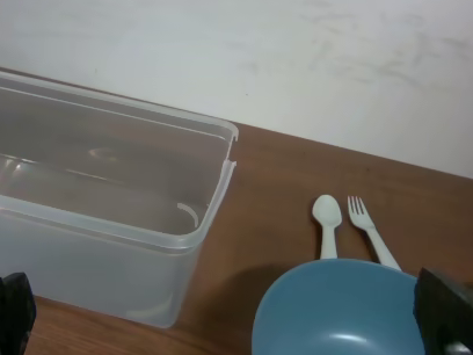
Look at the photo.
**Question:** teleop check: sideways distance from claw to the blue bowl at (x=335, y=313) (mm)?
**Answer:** right: 90 millimeters

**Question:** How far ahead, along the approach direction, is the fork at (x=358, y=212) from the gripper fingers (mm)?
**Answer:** 301 millimeters

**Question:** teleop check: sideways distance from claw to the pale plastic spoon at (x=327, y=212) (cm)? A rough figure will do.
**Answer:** right: 12 centimeters

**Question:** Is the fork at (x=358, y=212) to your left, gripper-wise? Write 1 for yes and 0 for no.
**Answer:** 0

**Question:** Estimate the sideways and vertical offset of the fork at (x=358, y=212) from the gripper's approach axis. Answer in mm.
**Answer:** right: 166 millimeters, down: 172 millimeters

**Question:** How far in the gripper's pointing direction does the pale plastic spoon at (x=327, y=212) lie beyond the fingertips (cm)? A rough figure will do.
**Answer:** 29 centimeters

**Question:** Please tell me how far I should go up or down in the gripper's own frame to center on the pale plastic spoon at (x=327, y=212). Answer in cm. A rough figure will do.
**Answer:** down: 16 centimeters

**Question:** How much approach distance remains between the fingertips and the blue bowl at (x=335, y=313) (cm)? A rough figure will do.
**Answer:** 14 centimeters

